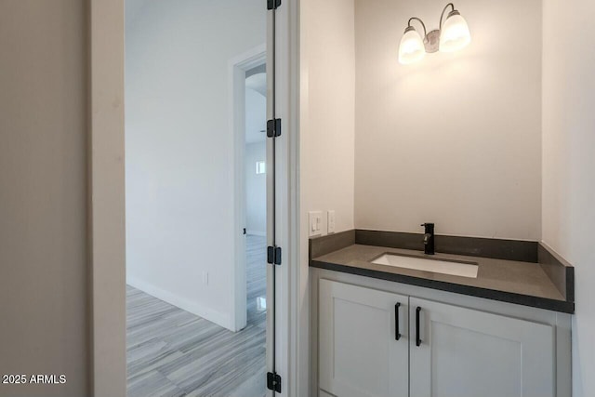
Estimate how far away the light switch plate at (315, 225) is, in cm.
138.8
